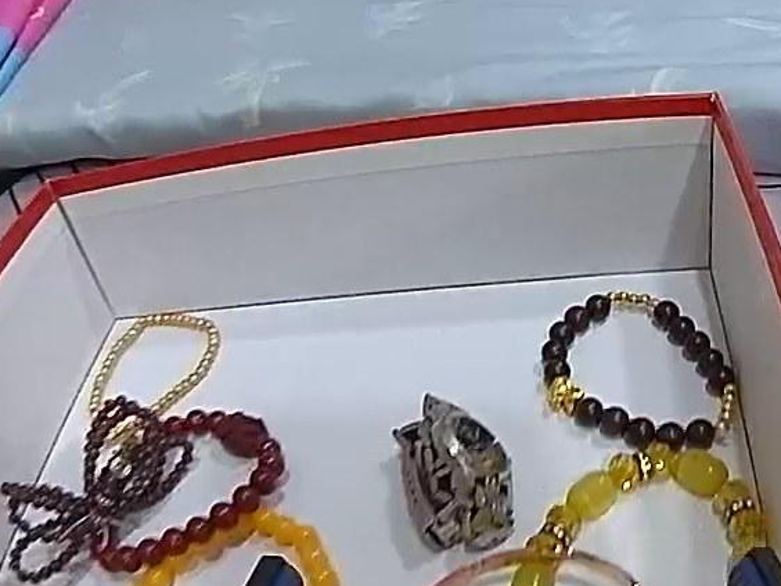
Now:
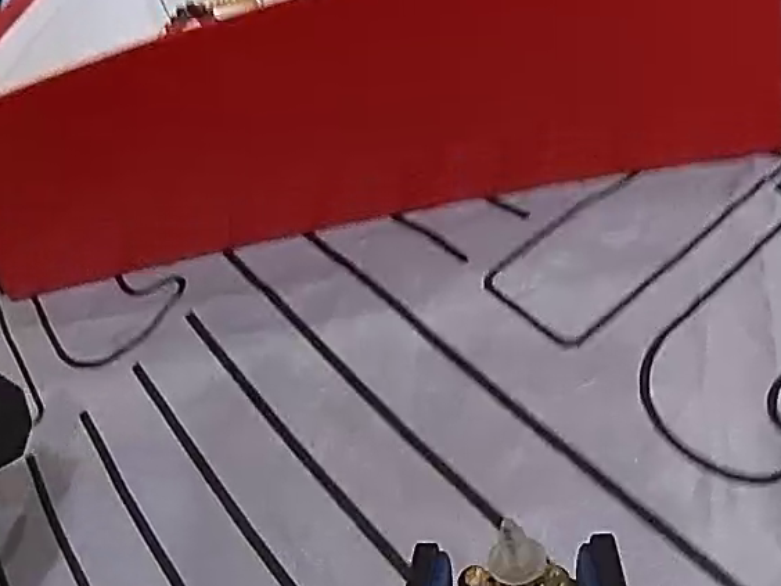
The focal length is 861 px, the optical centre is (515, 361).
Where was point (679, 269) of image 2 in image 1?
out of view
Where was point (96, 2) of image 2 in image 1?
[20, 335]
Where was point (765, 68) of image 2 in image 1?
out of view
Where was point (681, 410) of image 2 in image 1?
out of view
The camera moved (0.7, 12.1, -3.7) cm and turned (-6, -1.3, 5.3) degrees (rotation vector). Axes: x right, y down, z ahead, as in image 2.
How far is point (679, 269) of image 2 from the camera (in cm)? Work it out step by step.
In image 1: out of view, so can't triangulate
Depth by eye ≈ 18.2 cm
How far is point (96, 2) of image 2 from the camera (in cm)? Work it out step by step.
In image 1: (20, 335)
Lens distortion: too large to triangulate
Depth by eye ≈ 28.7 cm
